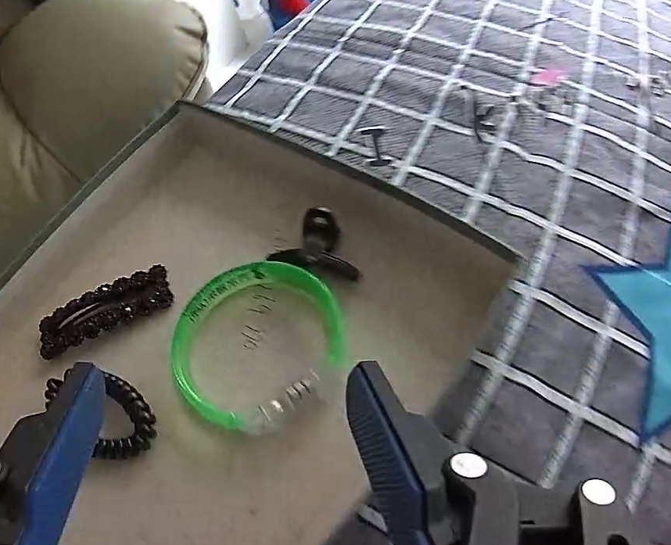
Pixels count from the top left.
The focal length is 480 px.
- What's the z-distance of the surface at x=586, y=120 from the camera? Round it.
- 25 cm
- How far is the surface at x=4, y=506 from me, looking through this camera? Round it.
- 6 cm
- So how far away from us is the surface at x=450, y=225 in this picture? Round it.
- 20 cm
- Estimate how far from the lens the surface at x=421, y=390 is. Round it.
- 19 cm
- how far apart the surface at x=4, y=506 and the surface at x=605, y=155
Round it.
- 30 cm
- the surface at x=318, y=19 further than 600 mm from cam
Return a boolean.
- false
